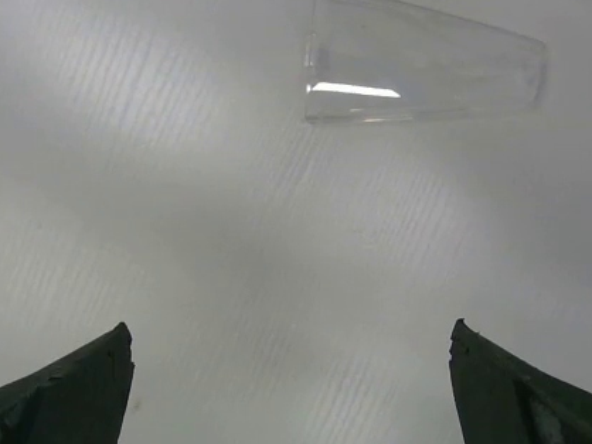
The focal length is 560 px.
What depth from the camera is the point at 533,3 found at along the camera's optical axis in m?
0.33

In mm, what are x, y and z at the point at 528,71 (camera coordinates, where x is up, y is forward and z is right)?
(89, 331, 138)

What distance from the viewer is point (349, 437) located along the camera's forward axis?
1.109ft

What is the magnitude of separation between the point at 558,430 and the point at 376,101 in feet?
0.90

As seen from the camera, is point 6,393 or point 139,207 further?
point 139,207

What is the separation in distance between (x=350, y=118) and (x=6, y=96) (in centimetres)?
20.7

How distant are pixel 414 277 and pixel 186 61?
0.616 feet

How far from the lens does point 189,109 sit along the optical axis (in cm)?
33.9

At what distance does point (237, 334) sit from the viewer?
0.34m

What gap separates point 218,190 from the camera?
0.34 m

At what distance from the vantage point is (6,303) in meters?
0.34

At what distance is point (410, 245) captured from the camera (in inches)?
13.19

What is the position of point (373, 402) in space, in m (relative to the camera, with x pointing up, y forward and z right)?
(-0.112, 0.337, 0.048)

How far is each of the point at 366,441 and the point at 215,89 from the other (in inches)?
9.24

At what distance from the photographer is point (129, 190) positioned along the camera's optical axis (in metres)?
0.34

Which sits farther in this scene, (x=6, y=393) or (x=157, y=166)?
(x=157, y=166)

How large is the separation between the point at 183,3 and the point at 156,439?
0.27 metres

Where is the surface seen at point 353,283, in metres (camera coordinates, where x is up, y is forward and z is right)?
(-0.038, 0.337, 0.035)

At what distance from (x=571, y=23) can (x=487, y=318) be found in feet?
0.60

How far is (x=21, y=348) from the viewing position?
13.59 inches
